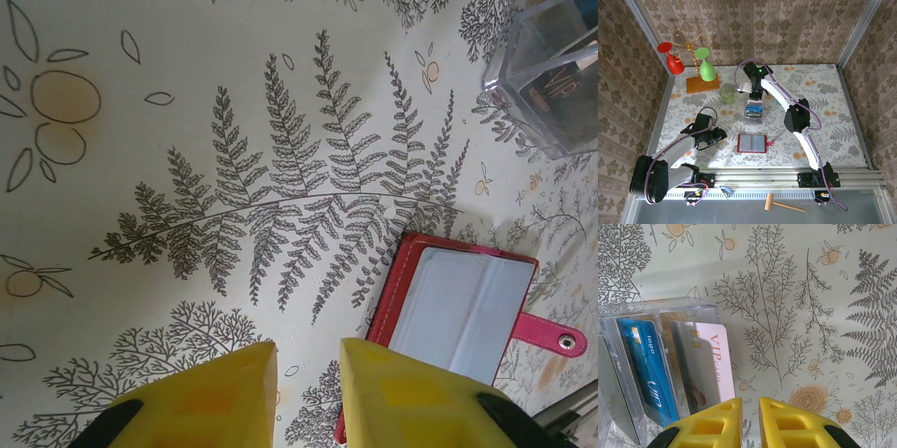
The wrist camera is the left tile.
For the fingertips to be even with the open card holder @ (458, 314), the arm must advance 8.3 centimeters.
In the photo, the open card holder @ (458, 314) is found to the right of the gripper.
